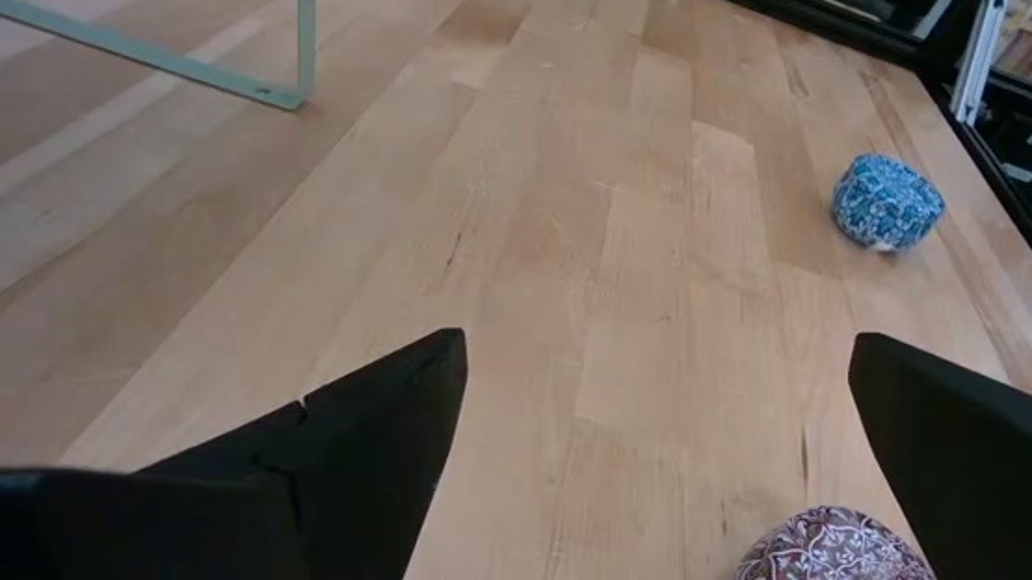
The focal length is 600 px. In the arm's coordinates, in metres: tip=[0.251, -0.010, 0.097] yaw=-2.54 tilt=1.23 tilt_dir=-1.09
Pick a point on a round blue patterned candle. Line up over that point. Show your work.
Round blue patterned candle: pixel (889, 205)
Spot straight below the gripper: below the picture
Offset right in the picture: about 0.197 m
Offset up in the picture: about 0.225 m
Picture right, in the arm's axes = (cos(yaw), sin(yaw)) = (cos(-2.54), sin(-2.54)) = (-0.824, -0.566)
Picture up, in the arm's axes = (-sin(yaw), cos(yaw)) = (0.566, -0.824)
Move = offset right * picture right + offset up * picture up = 0.197 * (-0.824, -0.566) + 0.225 * (0.566, -0.824) = (-0.035, -0.297) m
Target = tip + move = (0.251, -0.010) + (-0.035, -0.297) = (0.216, -0.307) m
Distance to move = sqrt((-0.035)^2 + (-0.297)^2) = 0.299 m
Lined up before the move (within 0.02 m)? 0.299 >= 0.02, so no
